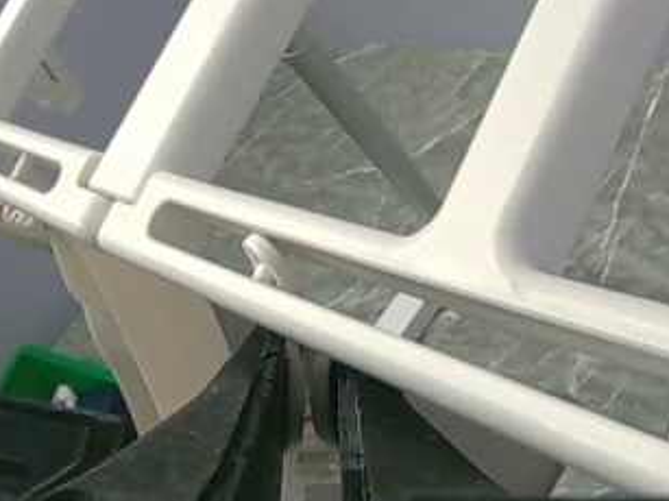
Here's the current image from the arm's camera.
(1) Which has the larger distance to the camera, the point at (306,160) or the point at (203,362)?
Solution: That would be the point at (306,160).
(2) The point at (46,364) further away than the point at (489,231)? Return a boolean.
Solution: True
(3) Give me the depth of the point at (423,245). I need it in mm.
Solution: Roughly 105 mm from the viewpoint.
